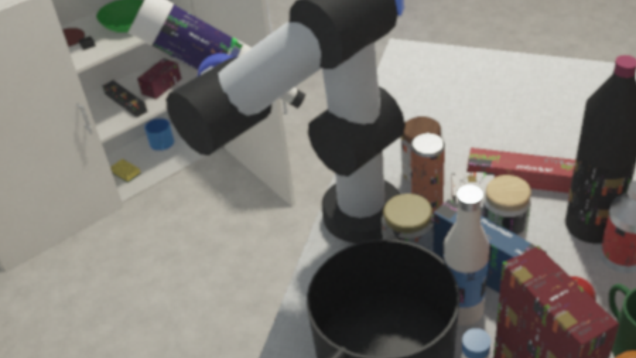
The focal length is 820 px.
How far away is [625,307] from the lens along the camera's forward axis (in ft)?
3.40

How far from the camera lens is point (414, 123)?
133.9cm

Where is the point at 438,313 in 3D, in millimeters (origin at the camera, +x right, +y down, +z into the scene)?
(174, 193, 1168)

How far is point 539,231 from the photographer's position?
50.27 inches

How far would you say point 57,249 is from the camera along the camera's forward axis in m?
2.67

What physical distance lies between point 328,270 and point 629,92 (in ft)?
1.56

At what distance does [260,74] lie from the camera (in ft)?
3.61

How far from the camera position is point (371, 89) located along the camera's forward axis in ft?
3.73

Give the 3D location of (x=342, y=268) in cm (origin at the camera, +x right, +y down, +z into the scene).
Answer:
(3.5, 12.5, 114.8)

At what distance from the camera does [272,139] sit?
258.6 cm

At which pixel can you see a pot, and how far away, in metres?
[375,320], 1.173 metres

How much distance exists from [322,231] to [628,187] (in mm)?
476

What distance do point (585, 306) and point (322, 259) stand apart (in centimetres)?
47.3

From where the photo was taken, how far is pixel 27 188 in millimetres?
2518

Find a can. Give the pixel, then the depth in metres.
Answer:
[428,169], 1.250 metres
